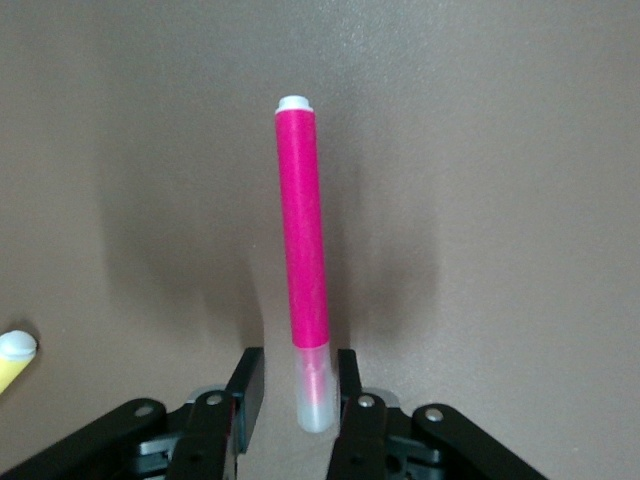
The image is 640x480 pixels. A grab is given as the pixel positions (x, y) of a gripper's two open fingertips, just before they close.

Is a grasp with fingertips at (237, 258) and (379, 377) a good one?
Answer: No

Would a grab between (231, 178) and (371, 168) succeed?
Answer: Yes

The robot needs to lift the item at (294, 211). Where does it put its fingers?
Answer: [[261, 275], [354, 270]]

